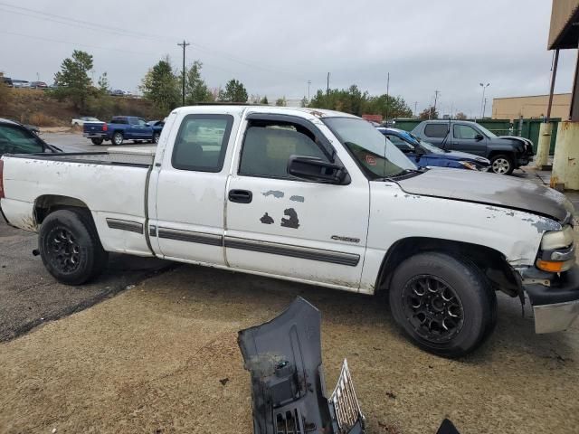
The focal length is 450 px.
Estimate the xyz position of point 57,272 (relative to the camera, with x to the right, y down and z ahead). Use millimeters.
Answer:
(-2319, 556, 4477)

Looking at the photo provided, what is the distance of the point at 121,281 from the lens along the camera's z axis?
15.3 feet

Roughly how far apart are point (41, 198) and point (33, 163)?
0.36 meters

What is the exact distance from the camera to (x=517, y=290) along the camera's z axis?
329 centimetres

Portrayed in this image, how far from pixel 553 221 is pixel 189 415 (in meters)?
2.55

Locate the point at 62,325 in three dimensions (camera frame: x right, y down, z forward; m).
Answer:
(-1.85, 0.88, 3.65)

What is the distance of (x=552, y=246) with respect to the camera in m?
2.83

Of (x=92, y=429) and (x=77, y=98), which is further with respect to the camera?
(x=77, y=98)

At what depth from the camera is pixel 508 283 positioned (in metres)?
3.29

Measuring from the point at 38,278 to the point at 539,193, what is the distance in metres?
4.77

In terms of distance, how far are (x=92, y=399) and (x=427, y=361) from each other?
7.30ft

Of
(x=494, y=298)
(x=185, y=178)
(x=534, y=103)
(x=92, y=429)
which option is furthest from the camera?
(x=534, y=103)

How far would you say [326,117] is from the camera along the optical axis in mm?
3648

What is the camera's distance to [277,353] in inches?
99.4

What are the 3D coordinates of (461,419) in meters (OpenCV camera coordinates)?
(0.99, 1.17, 2.58)

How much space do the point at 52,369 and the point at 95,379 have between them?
358 mm

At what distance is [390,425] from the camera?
2.53 metres

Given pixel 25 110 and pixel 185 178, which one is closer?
pixel 185 178

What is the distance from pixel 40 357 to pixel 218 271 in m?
2.05

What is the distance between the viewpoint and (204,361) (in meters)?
3.15

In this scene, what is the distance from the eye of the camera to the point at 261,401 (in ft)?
7.50

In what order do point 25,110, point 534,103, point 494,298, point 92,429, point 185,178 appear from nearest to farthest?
point 92,429, point 494,298, point 185,178, point 25,110, point 534,103

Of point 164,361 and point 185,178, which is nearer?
point 164,361
